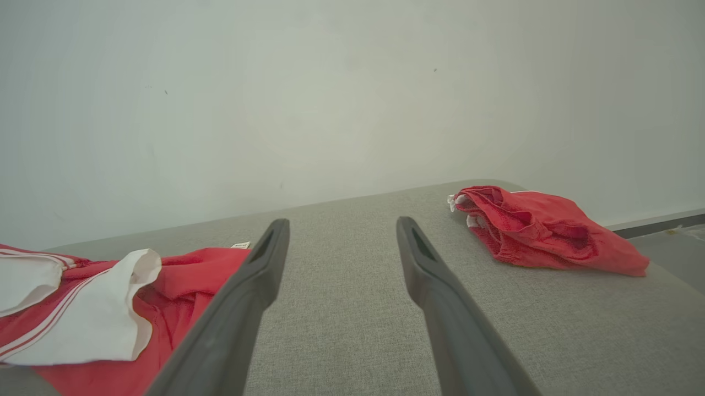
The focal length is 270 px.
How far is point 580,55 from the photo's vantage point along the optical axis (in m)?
0.567

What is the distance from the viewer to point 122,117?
1.863 feet

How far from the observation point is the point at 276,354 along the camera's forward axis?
0.750 feet

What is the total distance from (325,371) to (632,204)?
3.242ft

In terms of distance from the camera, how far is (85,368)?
0.224m

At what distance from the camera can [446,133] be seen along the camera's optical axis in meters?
0.623

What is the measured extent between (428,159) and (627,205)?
2.049 feet

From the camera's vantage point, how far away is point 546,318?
22.8 centimetres

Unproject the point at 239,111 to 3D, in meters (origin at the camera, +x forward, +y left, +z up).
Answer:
(0.578, 0.249, 0.228)

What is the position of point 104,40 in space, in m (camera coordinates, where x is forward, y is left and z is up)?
(0.509, 0.502, 0.353)

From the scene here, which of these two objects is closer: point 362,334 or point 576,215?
point 362,334

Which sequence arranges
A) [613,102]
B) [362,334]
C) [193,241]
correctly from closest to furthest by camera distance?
[362,334] → [193,241] → [613,102]

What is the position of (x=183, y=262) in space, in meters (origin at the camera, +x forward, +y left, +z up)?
(0.321, 0.208, -0.056)

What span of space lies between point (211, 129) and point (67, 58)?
318 mm

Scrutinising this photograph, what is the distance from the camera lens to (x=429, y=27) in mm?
535

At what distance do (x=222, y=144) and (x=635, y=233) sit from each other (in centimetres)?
119.9

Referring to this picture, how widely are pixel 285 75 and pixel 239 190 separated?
0.284 metres

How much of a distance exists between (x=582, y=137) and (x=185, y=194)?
98.4 cm

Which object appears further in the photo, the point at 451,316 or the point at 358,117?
the point at 358,117

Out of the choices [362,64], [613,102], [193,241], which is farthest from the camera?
[613,102]

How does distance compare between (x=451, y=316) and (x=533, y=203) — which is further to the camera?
(x=533, y=203)

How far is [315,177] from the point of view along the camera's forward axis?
2.127ft

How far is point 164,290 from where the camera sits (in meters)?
0.276
